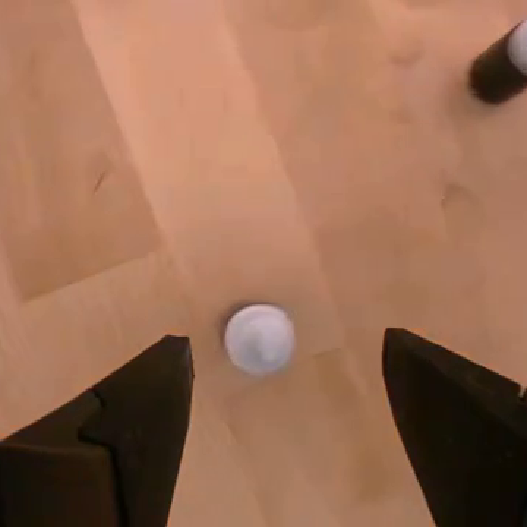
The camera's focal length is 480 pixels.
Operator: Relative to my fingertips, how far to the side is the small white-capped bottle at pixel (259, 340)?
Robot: Left 0.7 cm.
